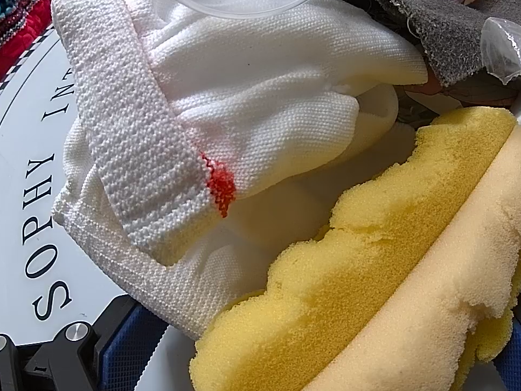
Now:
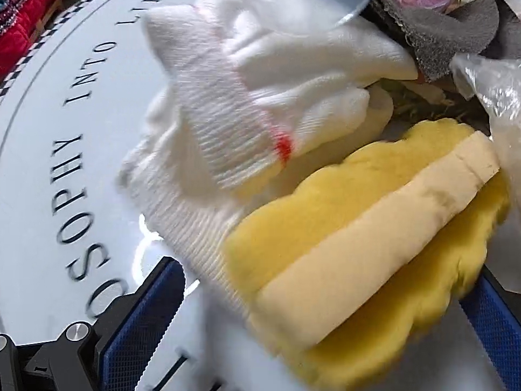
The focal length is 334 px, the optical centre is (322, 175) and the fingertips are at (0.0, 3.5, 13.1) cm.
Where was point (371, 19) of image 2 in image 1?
[360, 3]
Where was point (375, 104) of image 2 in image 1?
[370, 110]
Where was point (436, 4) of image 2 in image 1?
out of view
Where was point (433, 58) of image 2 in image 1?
[450, 51]
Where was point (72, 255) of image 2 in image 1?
[37, 292]
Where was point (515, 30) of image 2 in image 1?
out of view
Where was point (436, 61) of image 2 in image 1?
[454, 55]
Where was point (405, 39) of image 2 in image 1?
[407, 25]
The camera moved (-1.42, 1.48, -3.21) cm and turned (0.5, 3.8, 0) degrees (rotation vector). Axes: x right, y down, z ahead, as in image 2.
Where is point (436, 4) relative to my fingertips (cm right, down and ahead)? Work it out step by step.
Match in image 1: out of view, so can't triangulate
Depth ≈ 18.3 cm
Right of the camera ≈ 7.3 cm
Down from the camera ≈ -10.9 cm
From the fingertips = (right, down, depth) - fingertips = (7.3, -10.9, 18.3) - (0.0, 3.5, 13.1) = (7.3, -14.4, 5.2) cm
Would closing now pinch that exact spot? no
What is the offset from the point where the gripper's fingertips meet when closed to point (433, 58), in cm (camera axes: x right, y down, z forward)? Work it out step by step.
Match in image 1: (450, 51)
Lens distortion: too large to triangulate
Depth ≈ 12.0 cm
Right of the camera ≈ 4.4 cm
Down from the camera ≈ -4.6 cm
From the fingertips = (right, down, depth) - fingertips = (4.4, -4.6, 12.0) - (0.0, 3.5, 13.1) = (4.4, -8.1, -1.1) cm
Would closing now pinch that exact spot? no
